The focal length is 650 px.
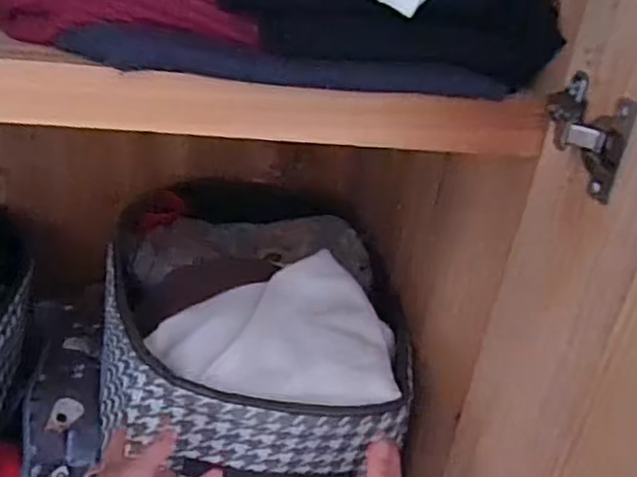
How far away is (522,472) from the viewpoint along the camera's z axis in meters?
0.45

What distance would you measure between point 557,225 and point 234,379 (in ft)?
1.02

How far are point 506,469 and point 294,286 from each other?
0.914ft

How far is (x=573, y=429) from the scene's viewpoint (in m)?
0.40

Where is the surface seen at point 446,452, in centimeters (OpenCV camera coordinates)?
(11.4, 19.2, 58.5)

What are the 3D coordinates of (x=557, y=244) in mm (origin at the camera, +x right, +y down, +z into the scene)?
(149, 4, 406)

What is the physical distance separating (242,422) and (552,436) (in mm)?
247

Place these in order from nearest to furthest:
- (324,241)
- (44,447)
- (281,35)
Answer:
1. (281,35)
2. (44,447)
3. (324,241)

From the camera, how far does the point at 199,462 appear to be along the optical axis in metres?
0.57

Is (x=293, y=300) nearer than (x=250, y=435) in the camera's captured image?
No

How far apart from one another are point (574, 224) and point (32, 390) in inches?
23.79

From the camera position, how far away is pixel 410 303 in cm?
70.3

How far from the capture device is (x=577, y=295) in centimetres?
38.6

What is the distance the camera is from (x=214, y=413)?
53.4 cm

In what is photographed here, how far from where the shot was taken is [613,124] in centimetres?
35.6

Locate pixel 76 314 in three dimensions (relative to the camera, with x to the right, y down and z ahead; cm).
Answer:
(-32.0, 10.1, 86.5)

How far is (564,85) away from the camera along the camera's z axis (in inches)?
16.42

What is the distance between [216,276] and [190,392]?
0.25 meters

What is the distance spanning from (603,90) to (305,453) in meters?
0.38

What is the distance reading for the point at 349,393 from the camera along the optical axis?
570 mm

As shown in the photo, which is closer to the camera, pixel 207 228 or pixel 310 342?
pixel 310 342

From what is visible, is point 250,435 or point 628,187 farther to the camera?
point 250,435

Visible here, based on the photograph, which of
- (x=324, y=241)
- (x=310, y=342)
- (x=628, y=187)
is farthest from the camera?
(x=324, y=241)
